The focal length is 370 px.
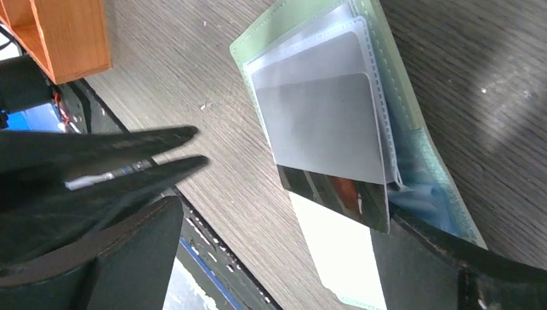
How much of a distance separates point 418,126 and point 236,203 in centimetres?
17.6

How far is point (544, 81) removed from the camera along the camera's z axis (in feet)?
0.334

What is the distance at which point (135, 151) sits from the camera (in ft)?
0.522

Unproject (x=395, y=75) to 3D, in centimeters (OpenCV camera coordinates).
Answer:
(3.6, -2.4, 10.9)

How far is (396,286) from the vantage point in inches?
4.52

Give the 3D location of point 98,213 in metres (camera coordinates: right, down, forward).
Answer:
(-0.070, 0.023, 0.147)

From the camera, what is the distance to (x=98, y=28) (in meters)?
0.299

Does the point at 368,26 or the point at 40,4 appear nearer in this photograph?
the point at 368,26

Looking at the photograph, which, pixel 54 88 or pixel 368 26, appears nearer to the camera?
pixel 368 26

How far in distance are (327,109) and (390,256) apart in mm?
56

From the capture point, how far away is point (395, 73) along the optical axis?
0.109 metres

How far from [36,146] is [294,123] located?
0.332 ft

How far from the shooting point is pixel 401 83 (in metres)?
0.109

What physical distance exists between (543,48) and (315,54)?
6.8 cm

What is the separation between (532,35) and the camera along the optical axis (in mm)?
100

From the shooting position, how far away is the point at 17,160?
0.440 ft

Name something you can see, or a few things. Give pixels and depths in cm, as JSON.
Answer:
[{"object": "table", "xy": [520, 54], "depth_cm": 10.4}]

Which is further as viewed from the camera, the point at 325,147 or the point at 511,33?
the point at 325,147
